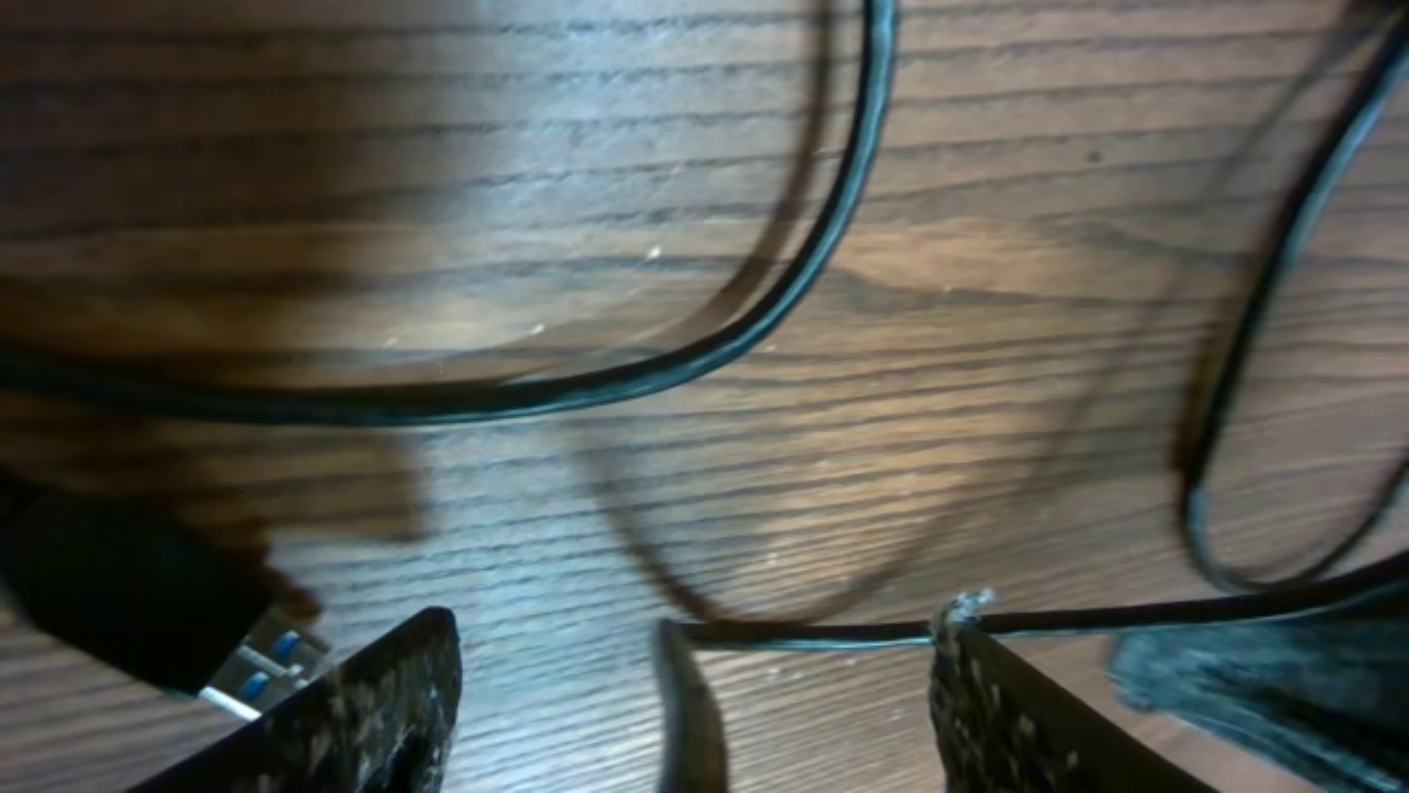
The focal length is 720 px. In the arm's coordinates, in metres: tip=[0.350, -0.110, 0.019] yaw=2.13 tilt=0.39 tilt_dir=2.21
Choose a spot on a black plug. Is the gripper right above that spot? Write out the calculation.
Black plug: at (119, 584)
Spot straight below the gripper: (633, 530)
Gap right in the picture ~ -0.068 m
Gap up in the picture ~ 0.011 m (measured in the arm's xy plane; from this camera angle, the point appears below the landing spot)
Picture right, in the arm's axes = (cos(yaw), sin(yaw)) = (cos(2.13), sin(2.13)) = (-0.531, 0.848)
Picture up, in the arm's axes = (-sin(yaw), cos(yaw)) = (-0.848, -0.531)
Move = gap right * picture right + gap up * picture up = -0.068 * (-0.531, 0.848) + 0.011 * (-0.848, -0.531) = (0.027, -0.064) m
New position = tip + move = (0.350, -0.110) + (0.027, -0.064) = (0.377, -0.174) m
Distance to move = sqrt(0.027**2 + (-0.064)**2) = 0.069 m
Lined up (within 0.02 m)? 0.069 >= 0.02, so no
